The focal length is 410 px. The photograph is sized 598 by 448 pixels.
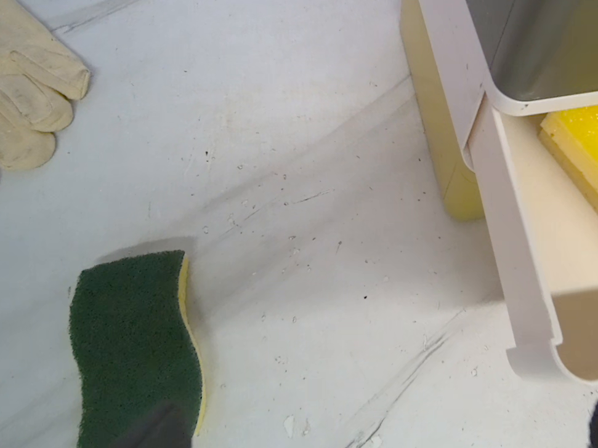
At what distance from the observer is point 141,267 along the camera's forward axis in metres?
0.31

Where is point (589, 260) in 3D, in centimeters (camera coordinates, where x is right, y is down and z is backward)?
(15.9, 2.0, -20.2)

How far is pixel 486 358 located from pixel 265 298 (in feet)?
0.52

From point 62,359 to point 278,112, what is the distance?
22.1 centimetres

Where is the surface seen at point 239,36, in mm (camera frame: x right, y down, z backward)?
(-52, -164, -397)

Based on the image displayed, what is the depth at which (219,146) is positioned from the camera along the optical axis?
360 millimetres

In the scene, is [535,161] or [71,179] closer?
[535,161]

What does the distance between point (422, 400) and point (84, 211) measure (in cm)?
28.0

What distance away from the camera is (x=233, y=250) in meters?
0.33

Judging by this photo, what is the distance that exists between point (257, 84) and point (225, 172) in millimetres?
83

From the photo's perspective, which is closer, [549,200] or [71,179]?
[549,200]

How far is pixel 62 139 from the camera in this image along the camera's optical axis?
386mm

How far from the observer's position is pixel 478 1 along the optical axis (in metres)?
0.18

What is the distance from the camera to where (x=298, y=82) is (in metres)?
0.37

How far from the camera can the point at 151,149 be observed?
0.37 metres

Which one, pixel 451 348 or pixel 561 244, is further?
pixel 451 348

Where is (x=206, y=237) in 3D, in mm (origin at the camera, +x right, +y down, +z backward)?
(-64, 8, -335)

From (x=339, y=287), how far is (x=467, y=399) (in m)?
0.11

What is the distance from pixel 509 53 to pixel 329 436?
0.23 m

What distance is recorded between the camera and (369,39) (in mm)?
375

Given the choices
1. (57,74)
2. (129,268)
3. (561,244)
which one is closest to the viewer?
(561,244)

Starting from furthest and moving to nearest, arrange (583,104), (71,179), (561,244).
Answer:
(71,179) > (561,244) > (583,104)

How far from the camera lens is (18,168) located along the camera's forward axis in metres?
0.38
